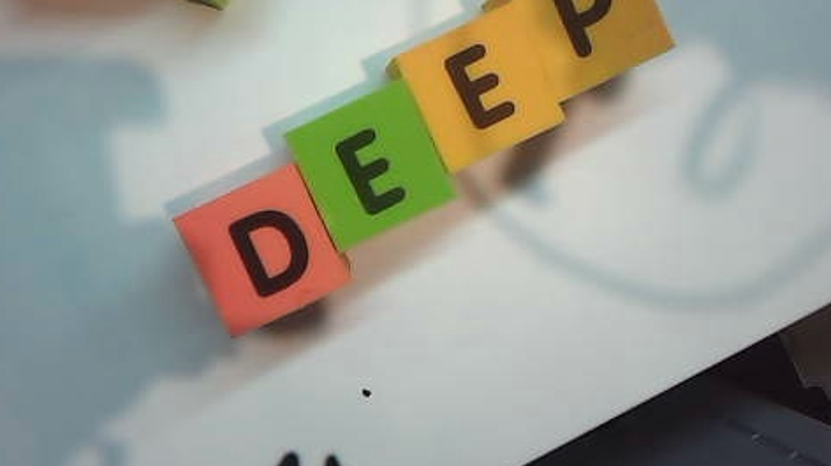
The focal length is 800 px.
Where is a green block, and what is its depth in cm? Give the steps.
Position in the image: (368, 160)
Opposite edges: (344, 106), (399, 224)
Apparent size = sqrt((399 - 344)^2 + (224 - 106)^2) = 130 px
Real size: about 4.9 cm
Distance = focal length * real size / apparent size = 800 * 4.9 / 130 = 30.2 cm
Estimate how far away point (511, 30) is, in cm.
30.3
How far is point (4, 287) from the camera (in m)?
0.344
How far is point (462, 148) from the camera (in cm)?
30.4
